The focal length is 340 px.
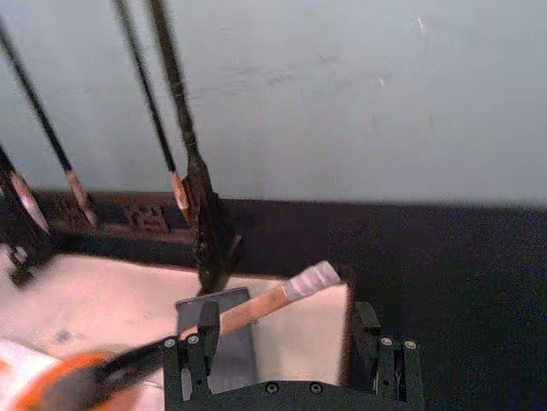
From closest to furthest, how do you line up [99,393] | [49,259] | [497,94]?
[99,393], [497,94], [49,259]

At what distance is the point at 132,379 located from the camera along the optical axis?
0.807ft

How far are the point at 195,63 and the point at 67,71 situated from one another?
20.2 centimetres

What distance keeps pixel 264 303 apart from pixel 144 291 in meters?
0.211

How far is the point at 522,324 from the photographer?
10.75 inches

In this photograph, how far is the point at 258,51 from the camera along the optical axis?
1.264 feet

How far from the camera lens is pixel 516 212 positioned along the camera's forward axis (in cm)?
38.2

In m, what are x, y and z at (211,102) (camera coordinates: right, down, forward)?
(-0.078, -0.134, 0.436)

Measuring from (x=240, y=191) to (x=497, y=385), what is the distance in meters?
0.369

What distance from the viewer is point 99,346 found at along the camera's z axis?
31.4cm

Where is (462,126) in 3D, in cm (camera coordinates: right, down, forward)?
(21.2, -8.8, 37.1)

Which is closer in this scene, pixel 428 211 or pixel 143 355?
pixel 143 355

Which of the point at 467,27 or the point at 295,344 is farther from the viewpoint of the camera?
the point at 467,27

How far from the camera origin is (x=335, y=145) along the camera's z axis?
42.3 cm

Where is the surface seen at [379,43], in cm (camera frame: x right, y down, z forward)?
(11.1, -16.9, 34.7)

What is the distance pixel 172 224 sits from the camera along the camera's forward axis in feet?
1.145

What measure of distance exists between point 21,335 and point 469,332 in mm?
425

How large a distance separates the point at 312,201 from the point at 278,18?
0.231m

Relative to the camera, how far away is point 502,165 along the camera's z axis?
1.256 feet

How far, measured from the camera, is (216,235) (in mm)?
330

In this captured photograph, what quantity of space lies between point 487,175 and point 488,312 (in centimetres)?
17.9

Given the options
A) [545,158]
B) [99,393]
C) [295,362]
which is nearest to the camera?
[99,393]

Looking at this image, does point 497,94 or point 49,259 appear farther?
point 49,259
